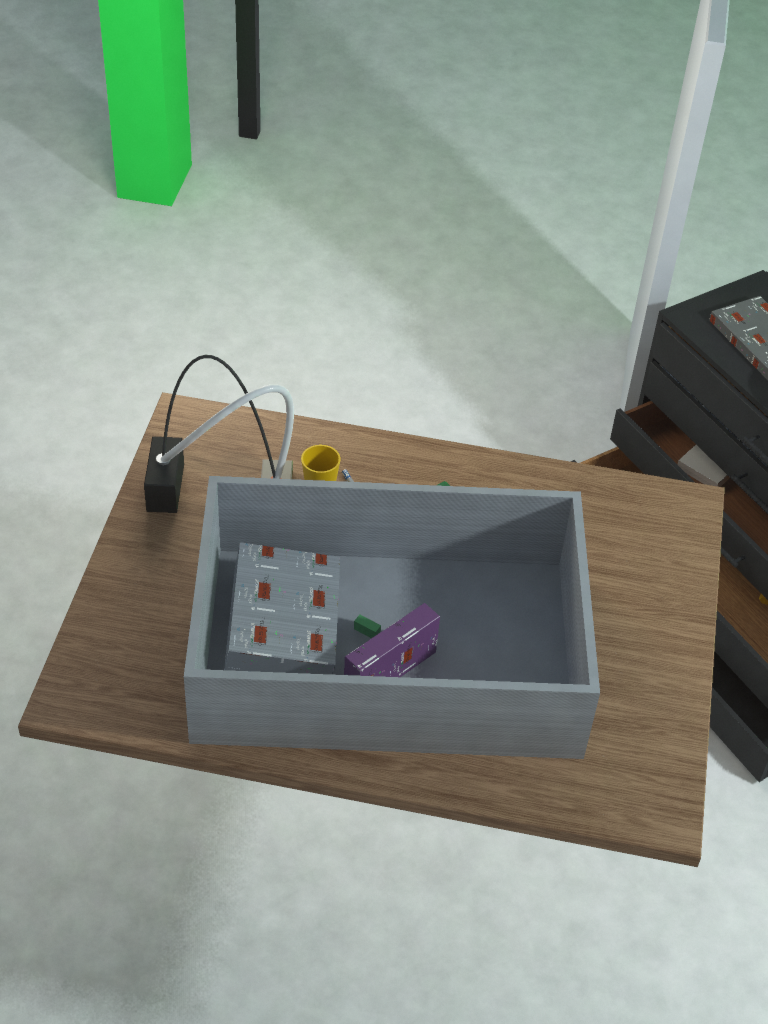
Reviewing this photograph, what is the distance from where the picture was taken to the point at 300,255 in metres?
4.327

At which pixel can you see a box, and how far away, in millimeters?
[397, 646], 2382 millimeters

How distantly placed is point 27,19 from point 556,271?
2.048m

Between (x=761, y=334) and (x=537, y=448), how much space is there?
74.6 centimetres

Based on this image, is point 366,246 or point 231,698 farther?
point 366,246

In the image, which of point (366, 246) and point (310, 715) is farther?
point (366, 246)

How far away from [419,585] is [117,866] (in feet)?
3.013

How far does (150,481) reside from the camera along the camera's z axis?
8.610 feet

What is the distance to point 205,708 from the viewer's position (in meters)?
2.288

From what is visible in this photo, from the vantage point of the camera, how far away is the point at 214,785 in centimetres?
315.4

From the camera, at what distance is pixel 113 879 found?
3001 mm

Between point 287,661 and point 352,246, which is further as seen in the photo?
point 352,246

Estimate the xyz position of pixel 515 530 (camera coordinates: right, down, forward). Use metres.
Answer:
(0.217, 0.031, 2.566)

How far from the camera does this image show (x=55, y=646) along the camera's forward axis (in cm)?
246.8

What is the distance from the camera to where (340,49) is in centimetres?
506.1

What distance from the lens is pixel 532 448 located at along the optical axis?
3.853 m

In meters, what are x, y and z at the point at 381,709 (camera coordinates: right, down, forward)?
(-0.004, 0.290, 2.283)

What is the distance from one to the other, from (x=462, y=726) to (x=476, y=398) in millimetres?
1768
